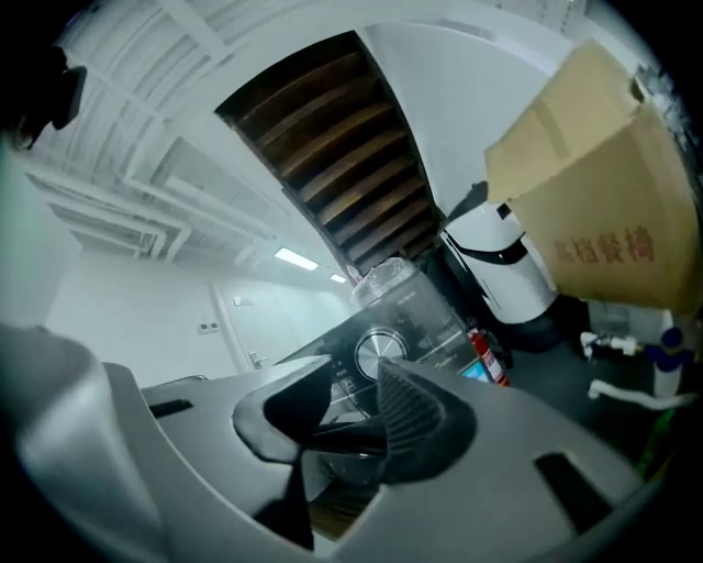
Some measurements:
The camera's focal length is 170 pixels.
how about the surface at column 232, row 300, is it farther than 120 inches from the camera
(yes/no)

No

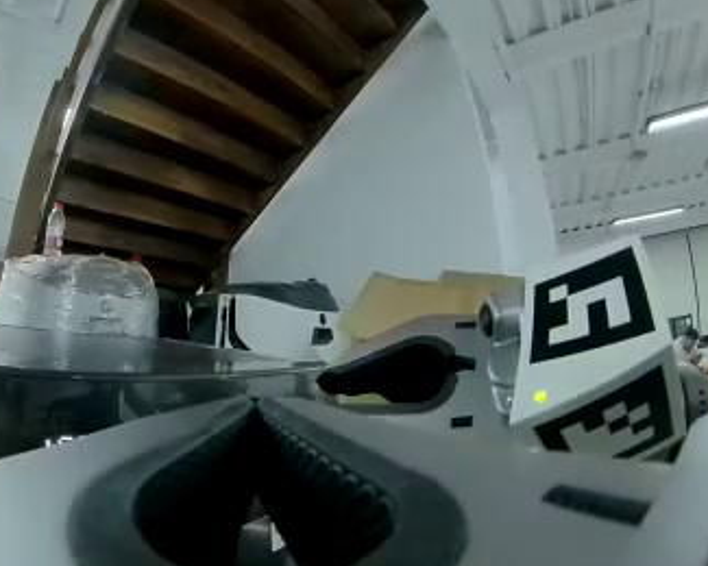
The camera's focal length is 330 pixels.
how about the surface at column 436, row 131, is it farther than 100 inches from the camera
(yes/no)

No

